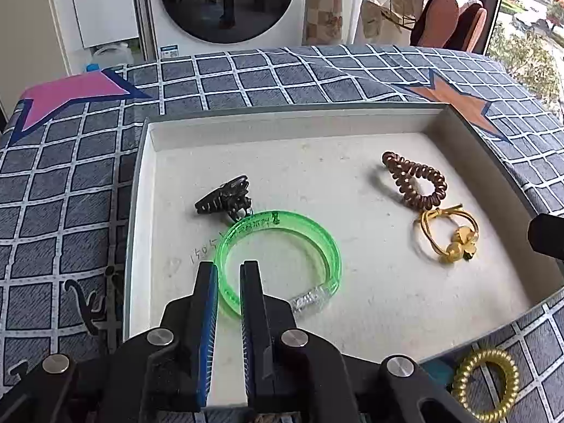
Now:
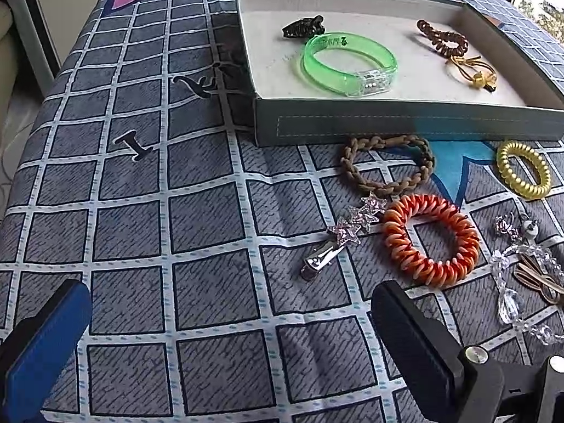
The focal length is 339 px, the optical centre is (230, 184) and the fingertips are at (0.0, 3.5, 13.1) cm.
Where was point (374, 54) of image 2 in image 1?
[312, 237]
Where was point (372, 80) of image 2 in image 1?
[301, 307]
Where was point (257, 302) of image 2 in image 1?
out of view
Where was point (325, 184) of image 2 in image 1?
out of view
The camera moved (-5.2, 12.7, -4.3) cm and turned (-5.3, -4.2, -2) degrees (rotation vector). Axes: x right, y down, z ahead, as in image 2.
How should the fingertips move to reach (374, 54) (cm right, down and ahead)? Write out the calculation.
In image 1: (312, 237)
Lens distortion: too large to triangulate
Depth ~ 25.0 cm
Right of the camera ~ 12.0 cm
Down from the camera ~ -10.9 cm
Offset = (right, down, depth) - fingertips = (12.0, -10.9, 25.0) - (0.0, 3.5, 13.1) = (12.0, -14.4, 11.9) cm
Between the fingers? no
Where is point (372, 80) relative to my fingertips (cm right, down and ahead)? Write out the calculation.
In image 1: (301, 307)
Lens distortion: too large to triangulate
Depth ~ 21.6 cm
Right of the camera ~ 10.0 cm
Down from the camera ~ -7.4 cm
Offset = (right, down, depth) - fingertips = (10.0, -7.4, 21.6) - (0.0, 3.5, 13.1) = (10.0, -10.9, 8.5) cm
Between the fingers? no
